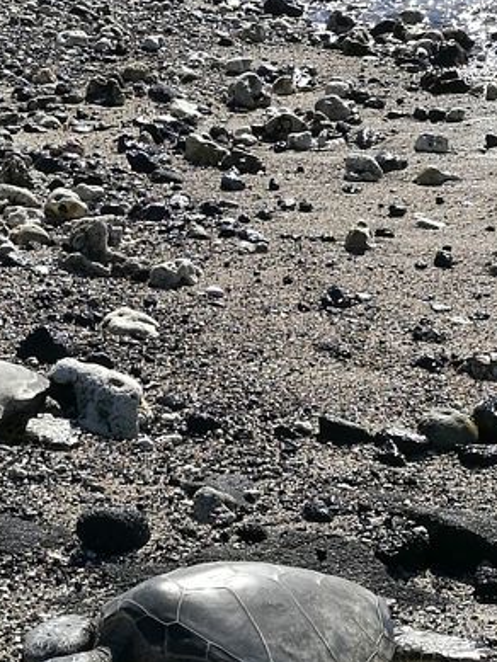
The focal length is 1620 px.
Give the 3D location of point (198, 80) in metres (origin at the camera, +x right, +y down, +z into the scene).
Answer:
(-0.41, -2.04, 13.21)

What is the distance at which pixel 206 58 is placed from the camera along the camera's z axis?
13.9m

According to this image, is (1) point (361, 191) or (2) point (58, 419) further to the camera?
(1) point (361, 191)

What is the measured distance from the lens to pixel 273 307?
855cm

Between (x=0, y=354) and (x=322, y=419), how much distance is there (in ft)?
5.32

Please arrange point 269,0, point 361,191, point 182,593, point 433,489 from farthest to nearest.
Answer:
point 269,0, point 361,191, point 433,489, point 182,593

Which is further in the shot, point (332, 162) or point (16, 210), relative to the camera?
point (332, 162)

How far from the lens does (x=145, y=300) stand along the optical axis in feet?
27.9

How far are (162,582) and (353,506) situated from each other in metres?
1.38

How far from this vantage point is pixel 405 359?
7969mm

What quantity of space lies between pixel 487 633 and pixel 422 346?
2674mm

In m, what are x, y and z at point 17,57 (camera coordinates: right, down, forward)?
(-1.91, -2.27, 13.30)

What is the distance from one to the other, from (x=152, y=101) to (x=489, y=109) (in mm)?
2622

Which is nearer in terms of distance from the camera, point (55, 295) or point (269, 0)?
point (55, 295)

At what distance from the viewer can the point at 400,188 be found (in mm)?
10863

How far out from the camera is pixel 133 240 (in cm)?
944

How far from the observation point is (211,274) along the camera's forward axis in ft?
29.6

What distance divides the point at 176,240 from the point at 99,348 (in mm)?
1824

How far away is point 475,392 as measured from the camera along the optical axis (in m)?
7.61

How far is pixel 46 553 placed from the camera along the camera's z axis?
5.99 metres

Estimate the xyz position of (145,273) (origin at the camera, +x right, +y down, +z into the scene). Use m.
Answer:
(-0.56, -0.32, 8.85)

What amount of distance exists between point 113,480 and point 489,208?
4614mm

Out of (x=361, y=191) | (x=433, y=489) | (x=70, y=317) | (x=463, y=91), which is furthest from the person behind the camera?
(x=463, y=91)
